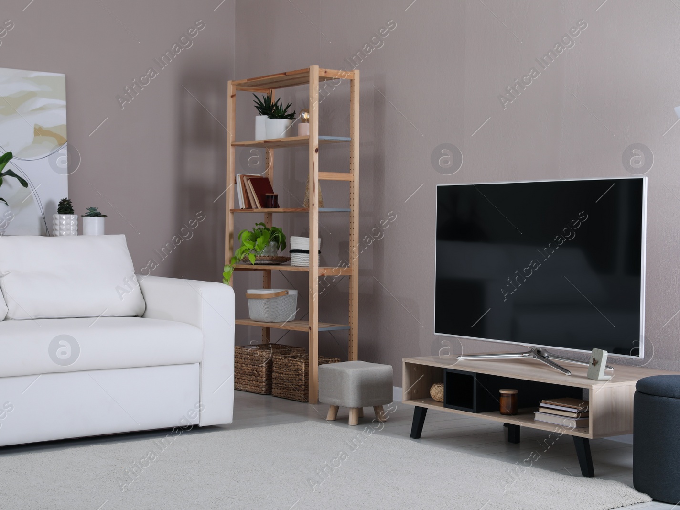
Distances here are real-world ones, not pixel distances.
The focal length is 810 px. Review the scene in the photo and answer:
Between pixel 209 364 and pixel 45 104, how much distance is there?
85.0 inches

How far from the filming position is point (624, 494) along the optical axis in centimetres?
255

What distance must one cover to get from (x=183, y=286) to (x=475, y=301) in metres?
1.33

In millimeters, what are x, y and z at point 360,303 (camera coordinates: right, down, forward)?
(116, 282, 4682)

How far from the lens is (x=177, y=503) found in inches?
98.2

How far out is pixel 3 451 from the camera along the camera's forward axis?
3.19 meters

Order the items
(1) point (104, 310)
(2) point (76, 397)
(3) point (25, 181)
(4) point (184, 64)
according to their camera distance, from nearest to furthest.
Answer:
(2) point (76, 397), (1) point (104, 310), (3) point (25, 181), (4) point (184, 64)

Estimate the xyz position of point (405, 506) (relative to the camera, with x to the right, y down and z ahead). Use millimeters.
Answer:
(198, 761, 2449)

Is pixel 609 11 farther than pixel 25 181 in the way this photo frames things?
No

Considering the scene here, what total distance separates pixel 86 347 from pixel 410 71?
7.34 feet

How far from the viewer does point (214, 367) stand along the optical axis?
11.8 ft

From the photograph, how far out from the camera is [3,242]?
3.81 metres

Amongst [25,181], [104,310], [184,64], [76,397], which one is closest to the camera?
[76,397]

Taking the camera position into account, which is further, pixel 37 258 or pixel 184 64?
pixel 184 64

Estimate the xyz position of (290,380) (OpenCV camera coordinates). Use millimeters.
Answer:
(-269, 688, 4434)

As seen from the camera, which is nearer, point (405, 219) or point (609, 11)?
point (609, 11)

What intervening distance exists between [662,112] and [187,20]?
11.1 feet

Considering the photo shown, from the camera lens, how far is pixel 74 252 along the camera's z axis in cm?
393

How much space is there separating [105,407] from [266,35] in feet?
9.73

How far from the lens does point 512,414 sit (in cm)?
316

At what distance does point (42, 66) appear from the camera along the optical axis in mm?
4830

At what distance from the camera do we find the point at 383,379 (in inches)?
148

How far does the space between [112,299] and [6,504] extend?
1.51 m
